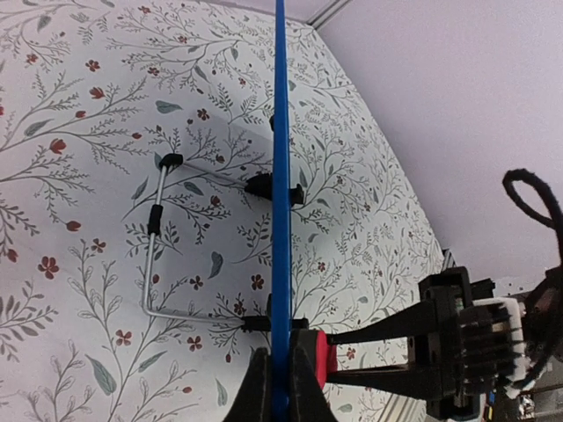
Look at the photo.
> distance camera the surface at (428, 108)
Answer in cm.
64.6
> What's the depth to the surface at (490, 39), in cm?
49.2
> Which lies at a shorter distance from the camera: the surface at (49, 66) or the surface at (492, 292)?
surface at (49, 66)
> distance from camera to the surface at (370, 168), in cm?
56.8
